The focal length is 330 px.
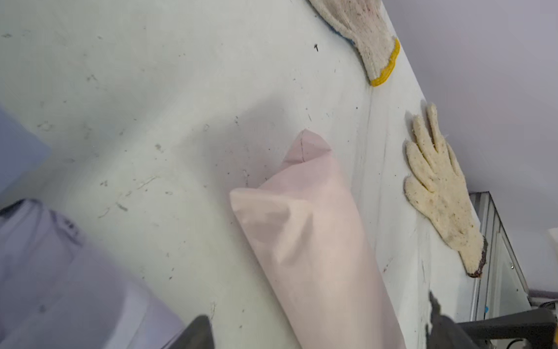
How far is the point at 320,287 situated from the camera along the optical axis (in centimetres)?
17.9

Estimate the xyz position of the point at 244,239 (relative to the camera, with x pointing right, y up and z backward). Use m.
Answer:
(-0.017, -0.033, -0.193)

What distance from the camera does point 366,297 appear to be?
0.643 feet

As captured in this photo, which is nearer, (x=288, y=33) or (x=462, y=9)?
(x=288, y=33)

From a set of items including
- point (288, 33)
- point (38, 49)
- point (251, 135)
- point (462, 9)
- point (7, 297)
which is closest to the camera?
point (7, 297)

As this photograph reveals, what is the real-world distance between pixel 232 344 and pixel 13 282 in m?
0.112

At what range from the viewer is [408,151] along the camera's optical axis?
336 millimetres

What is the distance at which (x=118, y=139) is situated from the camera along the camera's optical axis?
15.6cm

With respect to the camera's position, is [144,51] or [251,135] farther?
[251,135]

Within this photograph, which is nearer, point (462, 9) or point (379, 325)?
point (379, 325)

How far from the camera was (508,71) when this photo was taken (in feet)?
1.250

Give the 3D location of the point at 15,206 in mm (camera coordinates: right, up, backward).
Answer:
(-72, -8, -105)

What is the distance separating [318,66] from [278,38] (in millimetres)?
42

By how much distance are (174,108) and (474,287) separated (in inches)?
17.21

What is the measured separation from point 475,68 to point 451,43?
4.7 centimetres

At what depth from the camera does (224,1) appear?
0.201 metres

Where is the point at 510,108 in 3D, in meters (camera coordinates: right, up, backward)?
(0.321, 0.085, -0.411)

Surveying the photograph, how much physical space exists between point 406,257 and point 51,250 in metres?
0.286

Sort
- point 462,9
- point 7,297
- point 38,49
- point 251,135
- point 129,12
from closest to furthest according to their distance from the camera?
point 7,297 → point 38,49 → point 129,12 → point 251,135 → point 462,9

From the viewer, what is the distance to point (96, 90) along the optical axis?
0.152 m

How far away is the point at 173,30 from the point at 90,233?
9.9 centimetres

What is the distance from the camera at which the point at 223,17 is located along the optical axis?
20.0 centimetres

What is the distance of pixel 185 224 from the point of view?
6.76 inches
